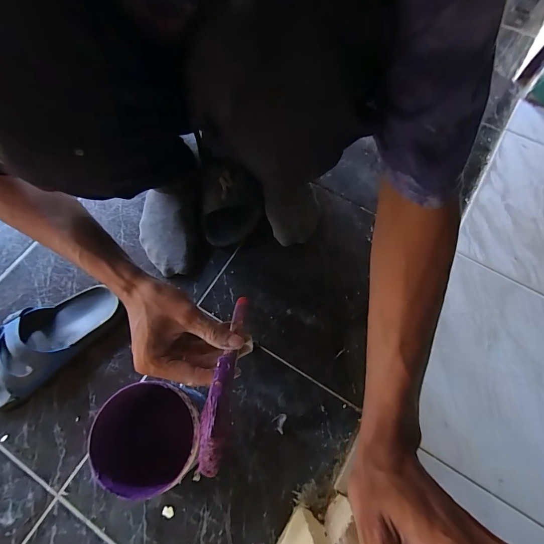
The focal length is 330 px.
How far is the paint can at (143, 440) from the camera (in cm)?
39.5
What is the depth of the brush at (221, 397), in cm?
30.6
